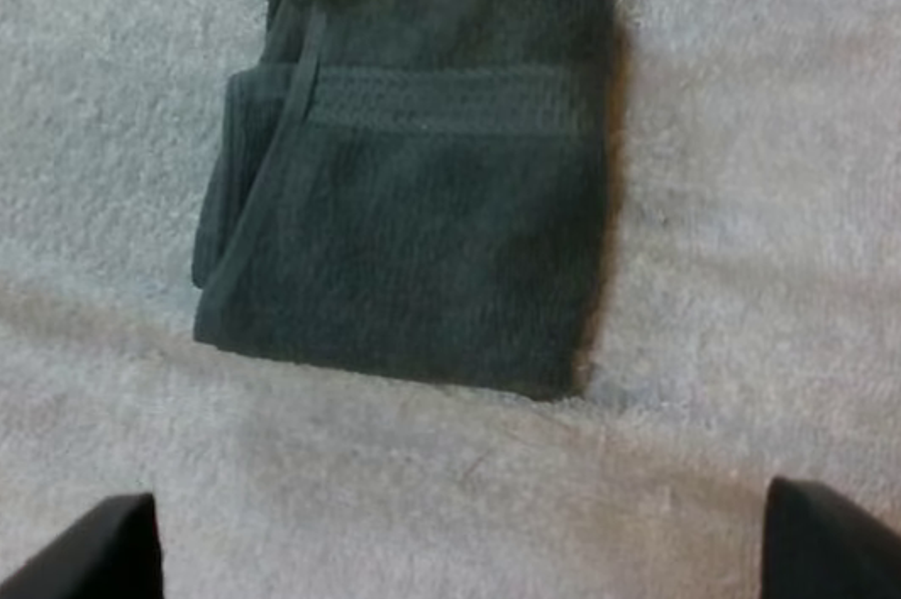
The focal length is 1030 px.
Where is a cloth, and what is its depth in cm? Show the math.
Location: (403, 220)
Endpoints: (226, 110), (604, 165)
Span in the image = √((604 − 226)² + (165 − 110)²) = 382 px
True span ≈ 14.6 cm
Distance = focal length × true span ÷ span in the image = 1030 × 14.6 ÷ 382 = 39.4 cm
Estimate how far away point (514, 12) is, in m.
0.373
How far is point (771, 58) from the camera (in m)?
0.378
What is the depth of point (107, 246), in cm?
42.0
